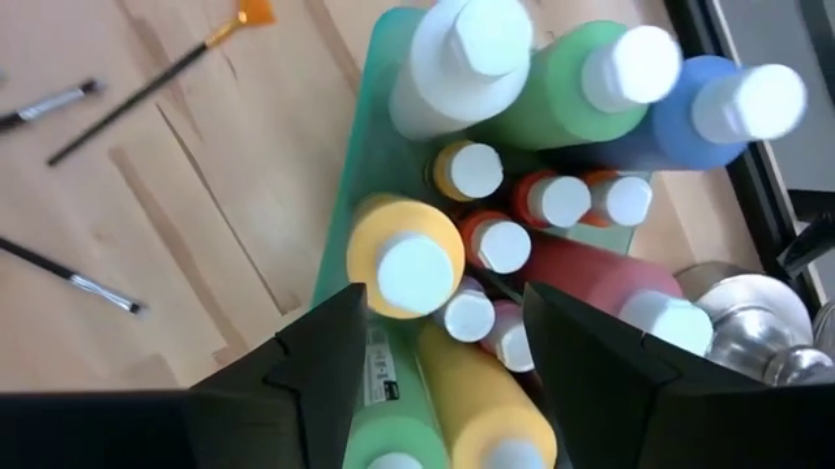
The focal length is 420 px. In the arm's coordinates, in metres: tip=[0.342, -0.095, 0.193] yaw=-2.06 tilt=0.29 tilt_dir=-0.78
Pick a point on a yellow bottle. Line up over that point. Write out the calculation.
Yellow bottle: pixel (402, 258)
Spot straight below the gripper: (437, 273)
Gap right in the image ≈ -0.012 m
Gap up in the image ≈ 0.005 m
Image right, in the arm's axes = (cos(yaw), sin(yaw)) = (cos(-2.06), sin(-2.06)) = (-0.470, -0.883)
Image up, in the arm's axes = (-sin(yaw), cos(yaw)) = (0.883, -0.470)
Move = gap right × image right + gap up × image up = -0.012 × (-0.470, -0.883) + 0.005 × (0.883, -0.470) = (0.010, 0.008) m
New position = tip + move = (0.342, -0.095) + (0.010, 0.008) = (0.352, -0.087) m
Distance to move = √(0.010² + 0.008²) = 0.013 m
Lined up before moving (within 0.02 m)? 0.013 < 0.02, so yes
